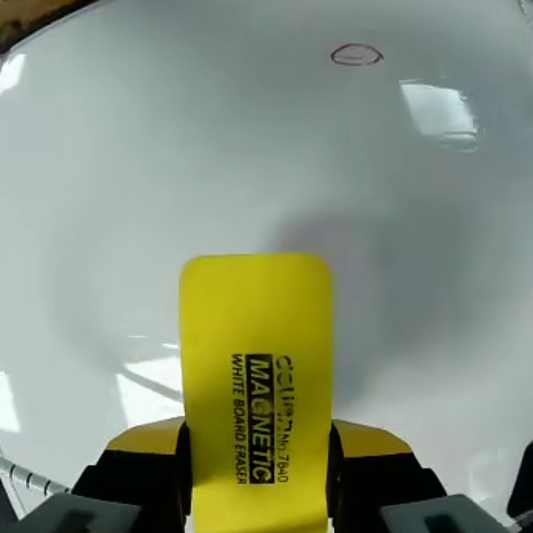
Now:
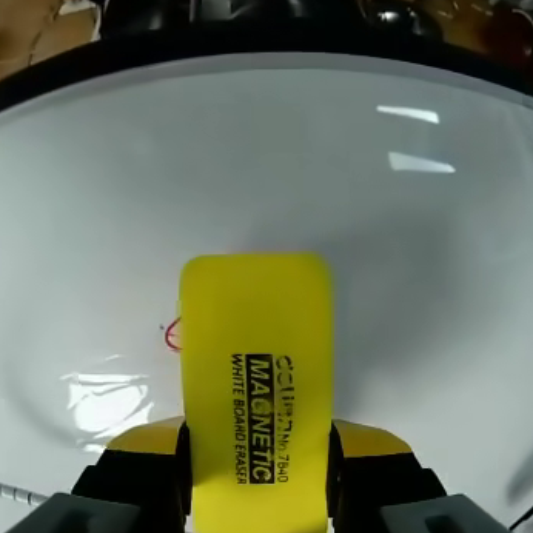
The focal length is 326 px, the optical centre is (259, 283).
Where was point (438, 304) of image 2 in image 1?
[487, 67]
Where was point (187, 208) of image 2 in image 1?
[328, 9]
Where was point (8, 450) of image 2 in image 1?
[159, 176]
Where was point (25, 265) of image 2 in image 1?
[206, 37]
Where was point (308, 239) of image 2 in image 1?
[402, 26]
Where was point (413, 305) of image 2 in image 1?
[473, 64]
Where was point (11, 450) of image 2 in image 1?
[164, 174]
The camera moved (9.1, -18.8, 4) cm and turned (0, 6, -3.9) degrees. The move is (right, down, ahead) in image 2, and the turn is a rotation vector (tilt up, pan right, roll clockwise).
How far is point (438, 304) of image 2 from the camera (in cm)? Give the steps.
Same point in image 1: (487, 67)
Lens distortion: too large to triangulate
Depth ≈ 16.6 cm
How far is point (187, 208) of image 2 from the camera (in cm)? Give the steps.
Same point in image 1: (328, 9)
Lens distortion: too large to triangulate
Depth ≈ 16.3 cm
